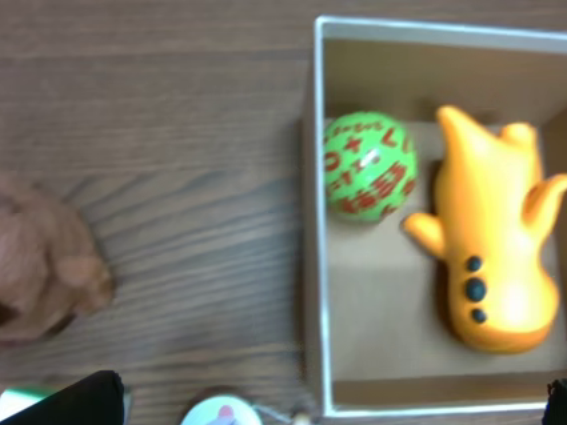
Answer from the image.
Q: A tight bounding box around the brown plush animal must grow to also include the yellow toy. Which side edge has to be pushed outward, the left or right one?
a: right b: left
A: a: right
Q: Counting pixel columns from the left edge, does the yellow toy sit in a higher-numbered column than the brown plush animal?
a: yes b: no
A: a: yes
